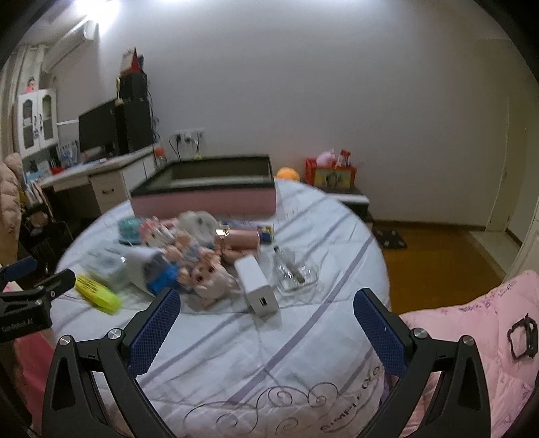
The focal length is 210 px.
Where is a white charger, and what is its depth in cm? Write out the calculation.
Position in the image: (255, 286)
Edges: (243, 292), (267, 280)
Span in pixels = sqrt((267 - 243)**2 + (292 - 280)**2) = 27 px
True span ~ 2.4 cm
Depth = focal length * true span / span in pixels = 210 * 2.4 / 27 = 18.7 cm
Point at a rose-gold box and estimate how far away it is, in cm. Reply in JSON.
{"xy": [223, 186], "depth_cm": 34.3}
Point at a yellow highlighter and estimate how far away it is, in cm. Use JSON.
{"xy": [90, 289], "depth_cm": 17.4}
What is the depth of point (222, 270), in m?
0.210
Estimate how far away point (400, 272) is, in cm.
119.4
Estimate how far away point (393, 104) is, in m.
1.152
